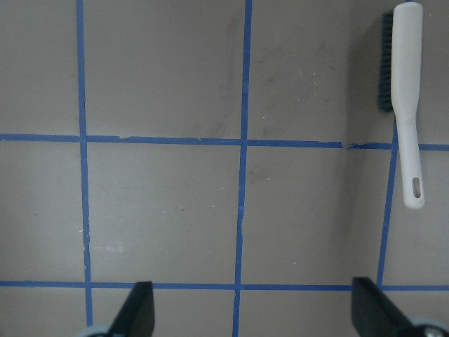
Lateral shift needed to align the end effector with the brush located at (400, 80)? 0.22 meters right, approximately.
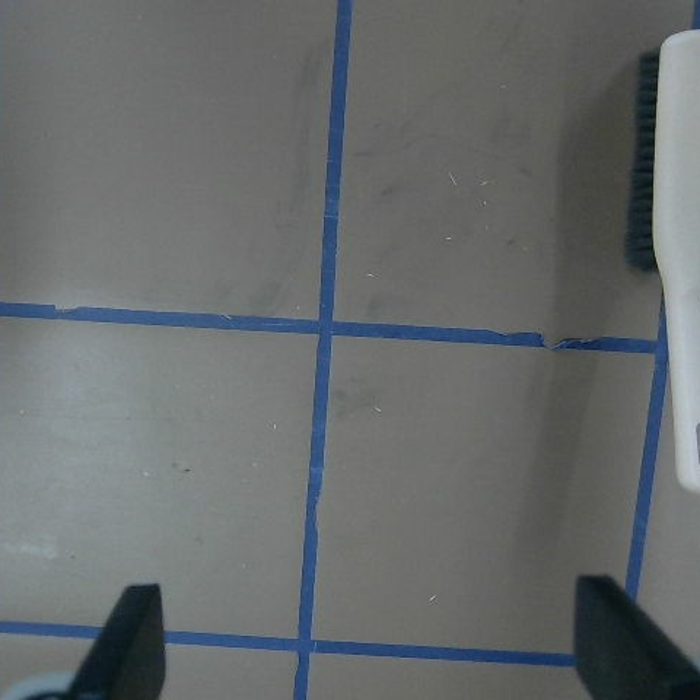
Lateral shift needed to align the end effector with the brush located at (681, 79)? 0.20 meters right, approximately.
